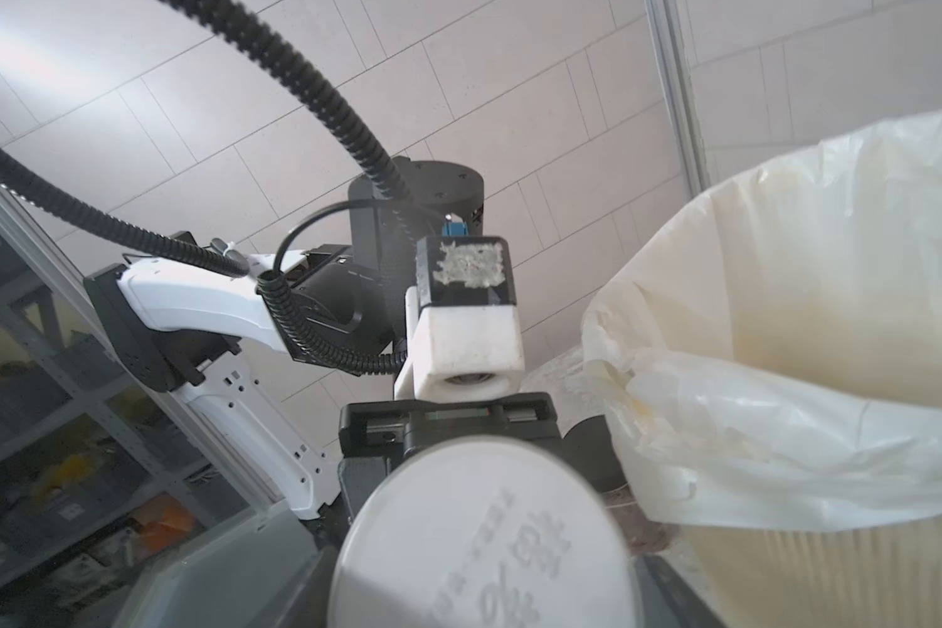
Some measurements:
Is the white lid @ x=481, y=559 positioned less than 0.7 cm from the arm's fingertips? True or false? false
